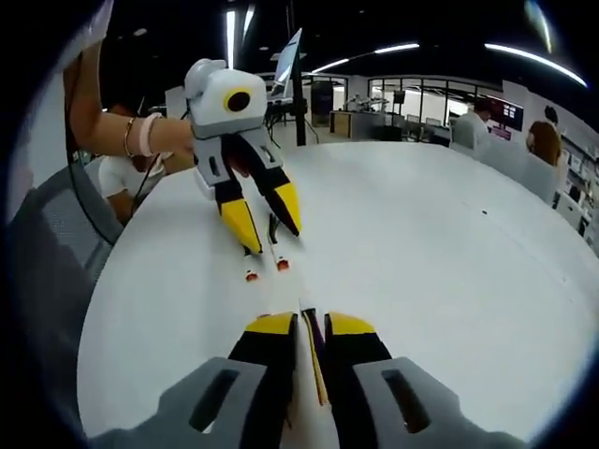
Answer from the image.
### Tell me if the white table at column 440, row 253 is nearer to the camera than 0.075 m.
Nope

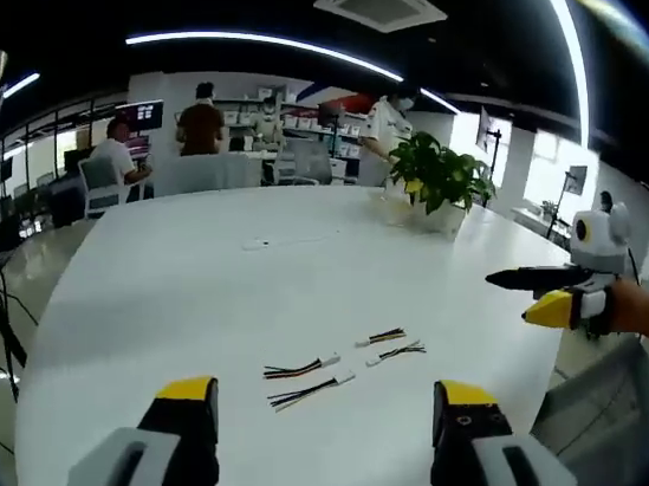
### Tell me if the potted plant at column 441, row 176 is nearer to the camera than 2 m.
Yep

